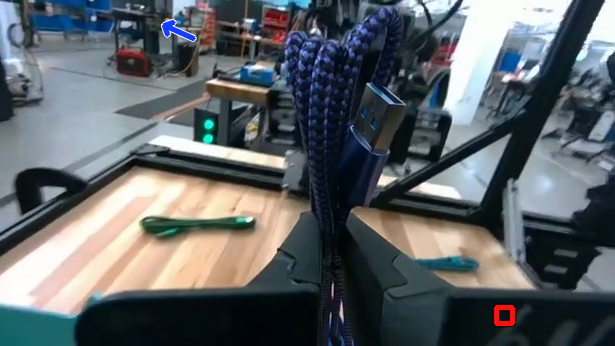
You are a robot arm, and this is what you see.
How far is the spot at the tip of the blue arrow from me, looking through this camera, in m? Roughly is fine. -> 4.7 metres
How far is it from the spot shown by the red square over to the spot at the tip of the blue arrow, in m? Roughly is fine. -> 5.7 metres
